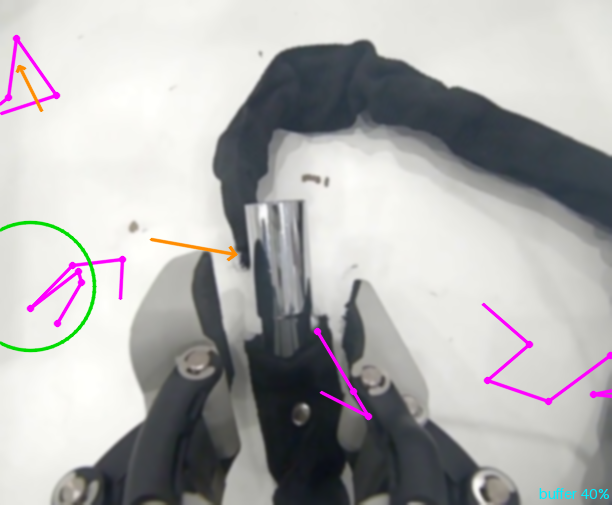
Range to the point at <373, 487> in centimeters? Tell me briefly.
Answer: It's about 7.3 cm away.
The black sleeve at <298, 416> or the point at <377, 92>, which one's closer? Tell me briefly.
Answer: The black sleeve at <298, 416> is closest.
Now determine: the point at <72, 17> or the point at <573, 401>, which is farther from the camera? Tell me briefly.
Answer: The point at <72, 17> is the more distant one.
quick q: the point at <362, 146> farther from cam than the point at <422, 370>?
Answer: yes
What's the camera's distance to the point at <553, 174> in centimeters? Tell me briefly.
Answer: Depth: 13.4 cm.
